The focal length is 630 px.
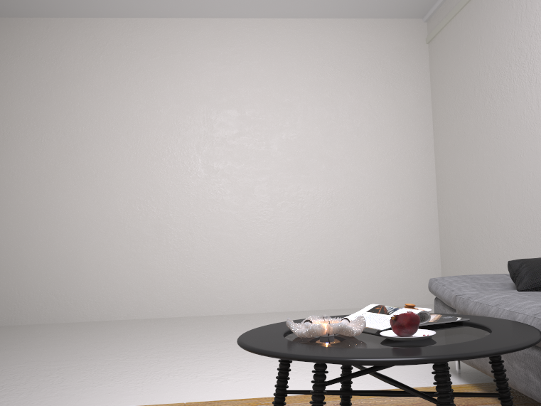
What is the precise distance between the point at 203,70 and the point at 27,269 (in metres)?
2.76

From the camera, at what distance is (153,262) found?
6.69 metres

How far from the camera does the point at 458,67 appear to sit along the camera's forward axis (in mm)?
6094

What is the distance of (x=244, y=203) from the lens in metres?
6.79

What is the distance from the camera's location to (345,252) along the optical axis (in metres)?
6.82

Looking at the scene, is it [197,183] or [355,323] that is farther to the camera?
[197,183]

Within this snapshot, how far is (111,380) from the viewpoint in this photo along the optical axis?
12.0 feet

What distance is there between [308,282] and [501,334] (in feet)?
16.3

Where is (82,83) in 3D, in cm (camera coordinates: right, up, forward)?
(-200, 127, 677)

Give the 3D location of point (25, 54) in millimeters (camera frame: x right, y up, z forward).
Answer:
(-2583, 1574, 6751)

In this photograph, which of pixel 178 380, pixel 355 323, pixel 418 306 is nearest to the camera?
pixel 355 323

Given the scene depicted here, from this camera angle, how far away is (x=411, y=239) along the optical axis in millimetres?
6869

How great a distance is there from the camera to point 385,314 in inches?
86.1

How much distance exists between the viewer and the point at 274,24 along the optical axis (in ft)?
22.7

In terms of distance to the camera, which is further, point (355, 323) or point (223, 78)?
point (223, 78)

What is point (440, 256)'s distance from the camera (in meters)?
6.87

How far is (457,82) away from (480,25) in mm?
737

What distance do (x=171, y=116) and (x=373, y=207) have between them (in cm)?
240

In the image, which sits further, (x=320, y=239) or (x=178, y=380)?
(x=320, y=239)

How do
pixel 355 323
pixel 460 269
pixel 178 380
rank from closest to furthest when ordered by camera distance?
pixel 355 323
pixel 178 380
pixel 460 269

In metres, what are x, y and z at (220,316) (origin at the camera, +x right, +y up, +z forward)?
(-0.50, -1.16, 6.54)

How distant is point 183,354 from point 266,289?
2408 millimetres

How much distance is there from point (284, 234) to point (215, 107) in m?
1.57
